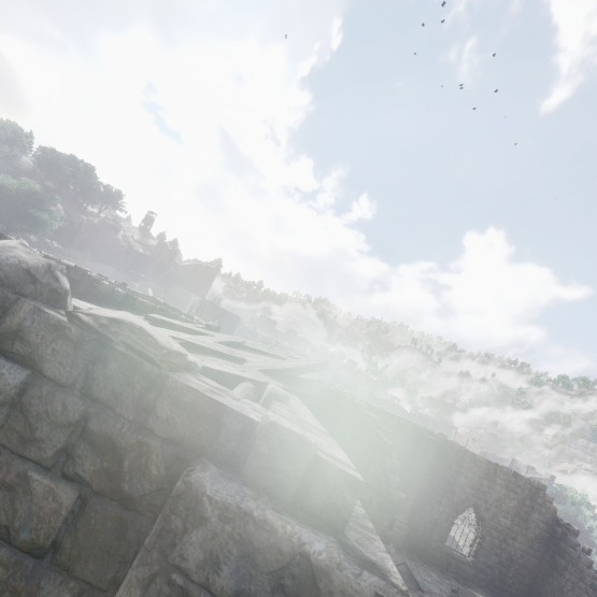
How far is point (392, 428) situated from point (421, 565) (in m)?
7.32

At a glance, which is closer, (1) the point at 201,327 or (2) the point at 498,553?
(1) the point at 201,327

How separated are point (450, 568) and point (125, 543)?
82.2 feet

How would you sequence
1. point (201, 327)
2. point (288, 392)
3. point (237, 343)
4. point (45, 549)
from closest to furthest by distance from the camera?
point (45, 549)
point (288, 392)
point (237, 343)
point (201, 327)

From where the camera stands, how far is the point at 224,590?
1.52 m

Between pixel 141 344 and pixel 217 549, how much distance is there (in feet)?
3.80

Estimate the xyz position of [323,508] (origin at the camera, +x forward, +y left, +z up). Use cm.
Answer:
(192, -14, -122)

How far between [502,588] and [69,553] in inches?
1073

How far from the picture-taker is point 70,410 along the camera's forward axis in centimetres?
192

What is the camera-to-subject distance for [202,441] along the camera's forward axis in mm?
1948

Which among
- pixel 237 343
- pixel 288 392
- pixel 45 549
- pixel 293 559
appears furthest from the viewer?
pixel 237 343

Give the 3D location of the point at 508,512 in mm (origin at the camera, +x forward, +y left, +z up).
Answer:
(20207, -12782, -13121)

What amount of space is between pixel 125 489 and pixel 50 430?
53cm

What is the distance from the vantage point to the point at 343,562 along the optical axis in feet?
5.23

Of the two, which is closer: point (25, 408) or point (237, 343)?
point (25, 408)

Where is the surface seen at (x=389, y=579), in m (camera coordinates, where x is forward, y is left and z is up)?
(1.66, -0.46, -1.42)

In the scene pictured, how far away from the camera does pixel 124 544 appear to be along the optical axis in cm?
183

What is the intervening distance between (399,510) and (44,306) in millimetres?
22764

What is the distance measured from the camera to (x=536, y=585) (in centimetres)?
1942

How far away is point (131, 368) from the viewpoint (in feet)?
6.51

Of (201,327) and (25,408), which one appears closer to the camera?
(25,408)

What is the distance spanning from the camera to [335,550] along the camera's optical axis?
5.40 ft

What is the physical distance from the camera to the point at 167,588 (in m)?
1.51
